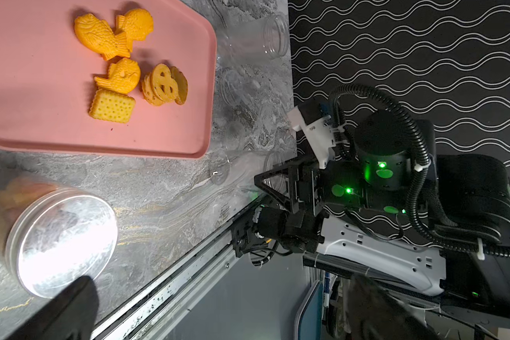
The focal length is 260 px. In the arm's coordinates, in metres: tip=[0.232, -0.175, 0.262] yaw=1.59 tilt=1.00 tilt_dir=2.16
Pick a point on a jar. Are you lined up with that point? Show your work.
Jar: at (49, 226)
Where the gripper would land if it went straight down: (224, 292)
Error right in the picture: about -0.012 m
Error up in the picture: about 0.004 m
Picture right, in the arm's axes = (cos(yaw), sin(yaw)) = (cos(1.59), sin(1.59)) = (-0.019, 1.000)
Picture up, in the arm's axes = (-sin(yaw), cos(yaw)) = (-1.000, -0.019)
Move = error right * picture right + error up * picture up = -0.012 * (-0.019, 1.000) + 0.004 * (-1.000, -0.019) = (-0.004, -0.012) m
New position = tip + move = (0.232, -0.175) + (-0.004, -0.012) = (0.228, -0.187) m
Length of the move = sqrt((-0.004)^2 + (-0.012)^2) = 0.013 m
Lined up (within 0.02 m)? 0.013 < 0.02, so yes
